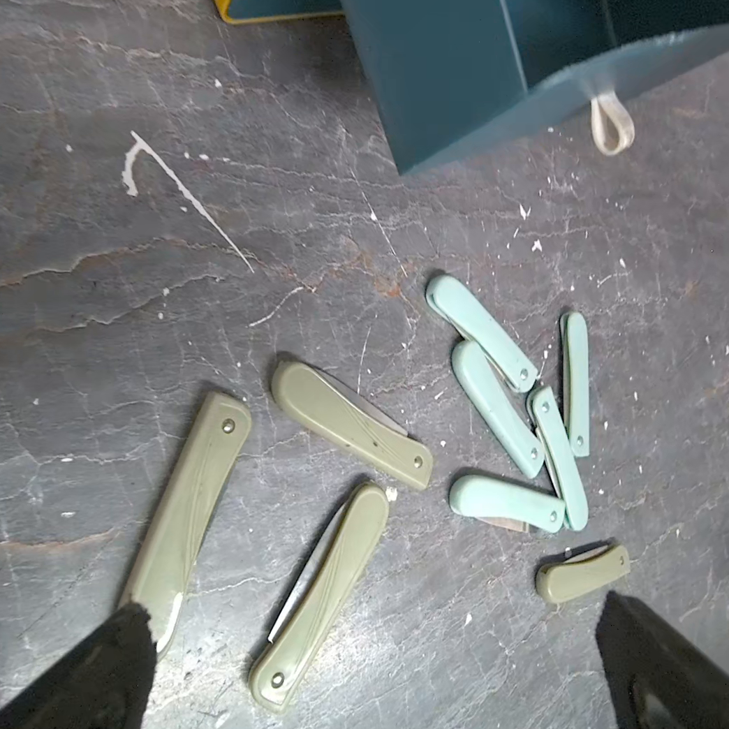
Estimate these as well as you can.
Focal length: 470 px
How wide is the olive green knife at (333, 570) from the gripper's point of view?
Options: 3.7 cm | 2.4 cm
2.4 cm
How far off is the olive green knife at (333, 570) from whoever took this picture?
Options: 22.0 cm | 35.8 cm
22.0 cm
